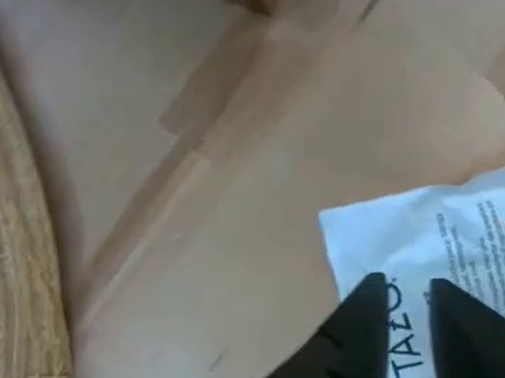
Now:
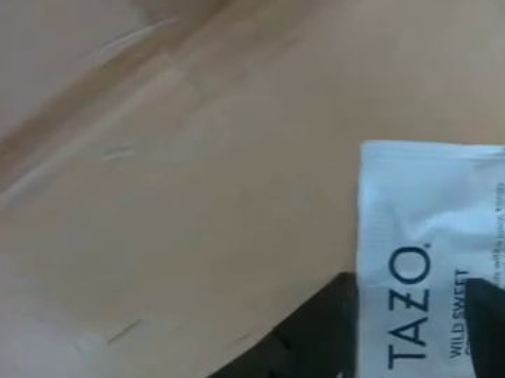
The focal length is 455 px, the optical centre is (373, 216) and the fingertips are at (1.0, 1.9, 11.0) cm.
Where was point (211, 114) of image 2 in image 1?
[235, 192]
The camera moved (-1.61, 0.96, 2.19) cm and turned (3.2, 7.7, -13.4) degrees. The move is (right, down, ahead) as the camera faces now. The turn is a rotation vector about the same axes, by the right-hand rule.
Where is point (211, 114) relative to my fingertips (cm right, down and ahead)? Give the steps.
Same point in image 1: (235, 192)
Lens distortion: small
Without the rotation = (235, 192) rotated by (-3.2, -7.7, 13.4) degrees = (173, 177)
Disparity in y = 177 - 114 = 63 px
Pixels from centre = 177 - 216 = -39 px
Depth = (focal length * move down - pixels from centre * move ahead) / disparity = (455 * 0.96 - (-39) * 2.19) / 63 = (436.8 - (-85.41)) / 63 = 522.21 / 63 = 8.3 cm
Right of the camera = (x - centre x) * depth / focal length = (211 - 373) * 8.3 / 455 = -3.0 cm
Down from the camera = (y - centre y) * depth / focal length = (114 - 216) * 8.3 / 455 = -1.9 cm
Offset = (right, down, depth) - fingertips = (-3.0, -1.9, 8.3) - (1.0, 1.9, 11.0) = (-4.0, -3.8, -2.7) cm
Between the fingers? no
